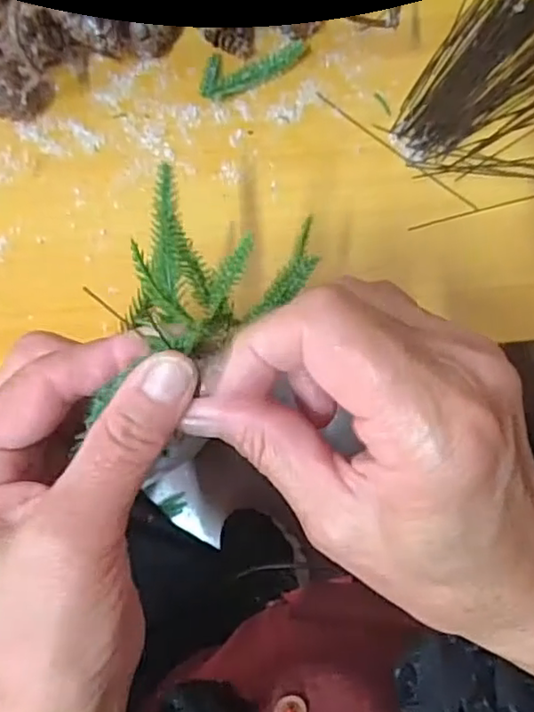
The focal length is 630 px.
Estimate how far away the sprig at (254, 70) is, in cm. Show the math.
Endpoints: (204, 70), (307, 53)
Real size ≈ 5.3 cm
Size in pixels = sqrt((307 - 204)^2 + (70 - 53)^2) = 104 px
Depth = focal length * real size / size in pixels = 630 * 5.3 / 104 = 32.1 cm
